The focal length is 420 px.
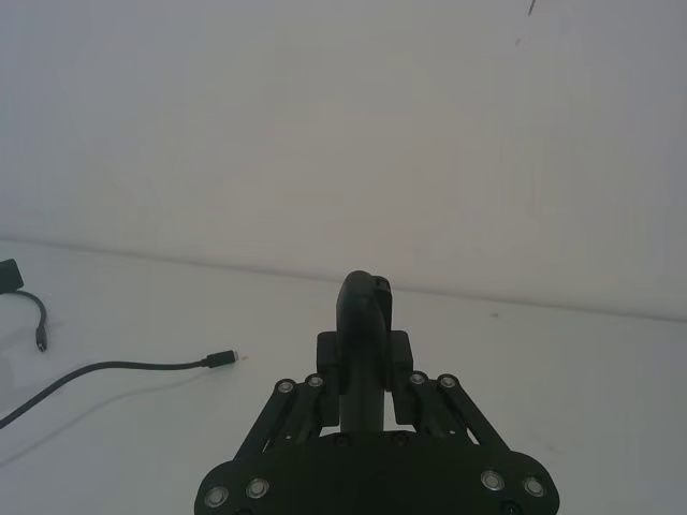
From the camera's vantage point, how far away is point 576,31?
0.41 meters

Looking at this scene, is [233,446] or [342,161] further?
[342,161]

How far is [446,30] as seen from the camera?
1.400ft

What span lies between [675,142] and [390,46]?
31.6cm

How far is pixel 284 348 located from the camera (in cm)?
44.5

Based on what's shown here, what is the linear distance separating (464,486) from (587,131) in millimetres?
462

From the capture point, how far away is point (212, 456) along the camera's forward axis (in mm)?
327

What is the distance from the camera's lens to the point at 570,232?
19.80 inches

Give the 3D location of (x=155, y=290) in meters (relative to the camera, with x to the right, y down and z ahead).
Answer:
(-0.234, 0.041, 0.532)

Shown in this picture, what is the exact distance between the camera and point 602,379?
0.42 meters

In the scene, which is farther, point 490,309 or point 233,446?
point 490,309

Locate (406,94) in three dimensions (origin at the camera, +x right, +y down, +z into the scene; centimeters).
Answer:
(7.2, -17.9, 46.3)

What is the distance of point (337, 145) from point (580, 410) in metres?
0.37

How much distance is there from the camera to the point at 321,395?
0.481 ft

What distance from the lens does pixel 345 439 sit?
11.6cm

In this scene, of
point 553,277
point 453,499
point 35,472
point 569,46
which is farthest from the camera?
point 553,277

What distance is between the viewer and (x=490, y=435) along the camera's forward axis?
4.79 inches

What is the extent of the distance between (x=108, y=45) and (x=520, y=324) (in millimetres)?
590

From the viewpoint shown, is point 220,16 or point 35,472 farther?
point 220,16

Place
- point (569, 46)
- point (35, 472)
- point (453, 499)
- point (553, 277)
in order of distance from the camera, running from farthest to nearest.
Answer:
point (553, 277) > point (569, 46) > point (35, 472) > point (453, 499)

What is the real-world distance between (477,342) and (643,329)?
0.20 meters

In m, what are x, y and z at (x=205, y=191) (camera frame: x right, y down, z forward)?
(-0.182, -0.090, 0.569)

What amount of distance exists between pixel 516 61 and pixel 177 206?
457mm
